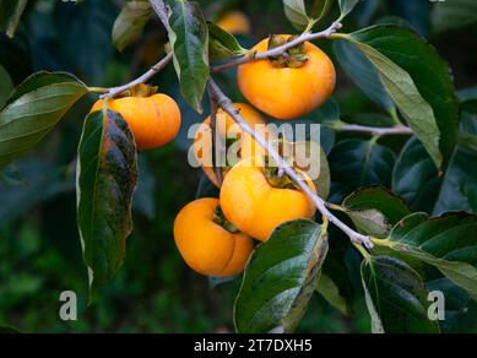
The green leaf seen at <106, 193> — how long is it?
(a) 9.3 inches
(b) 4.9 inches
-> (b)
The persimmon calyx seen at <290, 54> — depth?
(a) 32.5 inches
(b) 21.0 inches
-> (a)
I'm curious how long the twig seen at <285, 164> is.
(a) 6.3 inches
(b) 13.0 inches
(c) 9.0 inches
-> (a)
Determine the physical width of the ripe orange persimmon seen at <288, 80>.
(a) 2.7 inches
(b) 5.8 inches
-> (a)
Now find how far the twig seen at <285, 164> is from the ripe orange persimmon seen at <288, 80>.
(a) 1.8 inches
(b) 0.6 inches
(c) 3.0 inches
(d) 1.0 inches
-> (c)
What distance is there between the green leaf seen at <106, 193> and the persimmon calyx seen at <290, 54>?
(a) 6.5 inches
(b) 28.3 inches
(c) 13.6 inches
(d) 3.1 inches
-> (a)
